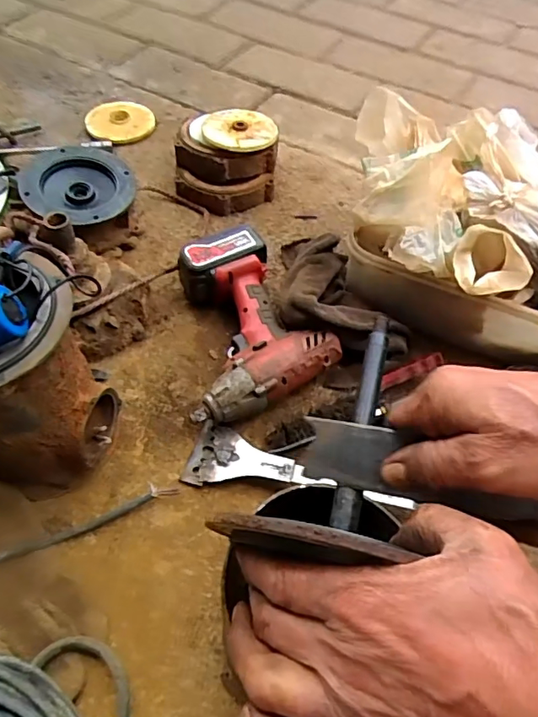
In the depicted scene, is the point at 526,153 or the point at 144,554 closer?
the point at 144,554

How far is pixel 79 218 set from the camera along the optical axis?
2.167ft

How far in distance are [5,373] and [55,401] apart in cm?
7.4

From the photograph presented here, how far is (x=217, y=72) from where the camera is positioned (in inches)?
39.52

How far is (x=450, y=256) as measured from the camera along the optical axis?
1.804 ft

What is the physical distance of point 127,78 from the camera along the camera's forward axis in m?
0.996

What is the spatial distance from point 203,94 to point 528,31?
2.312 ft

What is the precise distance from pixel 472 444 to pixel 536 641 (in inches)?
3.09

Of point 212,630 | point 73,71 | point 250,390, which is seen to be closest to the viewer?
point 212,630

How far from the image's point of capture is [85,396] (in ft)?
1.590

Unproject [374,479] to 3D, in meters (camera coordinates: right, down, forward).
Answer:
(0.057, 0.066, 0.291)

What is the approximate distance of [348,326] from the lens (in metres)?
0.582

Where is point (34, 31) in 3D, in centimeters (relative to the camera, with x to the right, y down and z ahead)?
(-48.3, -67.2, 110.2)

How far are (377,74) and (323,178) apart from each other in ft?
1.214

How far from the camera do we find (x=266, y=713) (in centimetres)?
23.2

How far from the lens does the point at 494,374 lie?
0.826 ft

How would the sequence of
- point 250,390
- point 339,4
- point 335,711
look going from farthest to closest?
point 339,4
point 250,390
point 335,711

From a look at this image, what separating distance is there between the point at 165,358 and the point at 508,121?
1.643 ft

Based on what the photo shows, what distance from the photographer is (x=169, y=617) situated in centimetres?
47.1

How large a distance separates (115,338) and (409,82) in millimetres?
782

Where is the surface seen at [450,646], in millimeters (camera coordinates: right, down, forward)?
(69, 109, 203)

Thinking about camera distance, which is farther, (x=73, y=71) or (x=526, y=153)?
(x=73, y=71)

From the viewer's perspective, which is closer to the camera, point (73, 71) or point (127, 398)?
point (127, 398)
